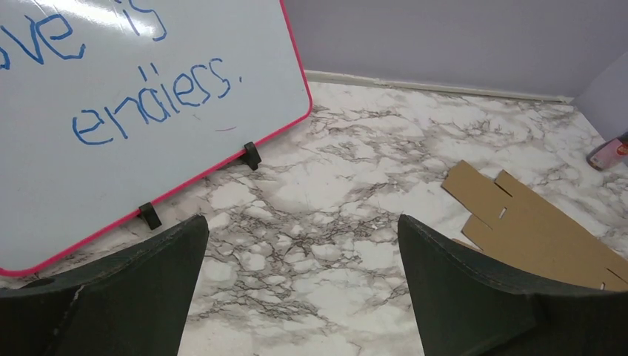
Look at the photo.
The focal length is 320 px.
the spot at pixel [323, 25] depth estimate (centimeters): 56.0
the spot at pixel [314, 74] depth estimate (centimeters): 62.0
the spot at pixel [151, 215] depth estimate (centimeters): 36.3
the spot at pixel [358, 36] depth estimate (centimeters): 58.9
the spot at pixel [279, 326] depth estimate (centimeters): 35.3
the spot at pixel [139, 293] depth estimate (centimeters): 9.2
